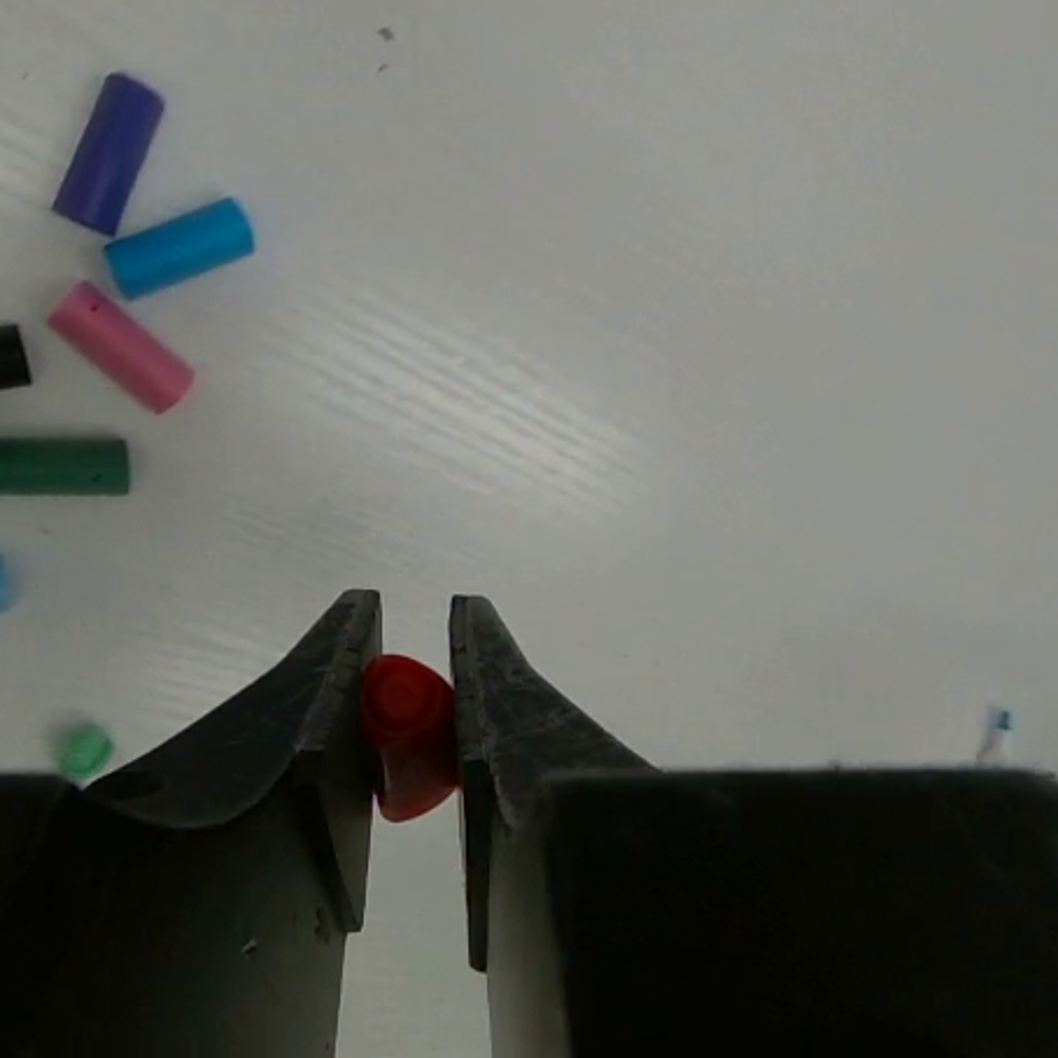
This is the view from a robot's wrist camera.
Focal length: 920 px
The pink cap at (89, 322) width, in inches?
0.5 in
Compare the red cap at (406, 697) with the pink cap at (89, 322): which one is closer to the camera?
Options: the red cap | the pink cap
the red cap
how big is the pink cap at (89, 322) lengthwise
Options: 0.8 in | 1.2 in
1.2 in
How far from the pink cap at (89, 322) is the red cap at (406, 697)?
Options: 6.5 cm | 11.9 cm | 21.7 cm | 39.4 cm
11.9 cm
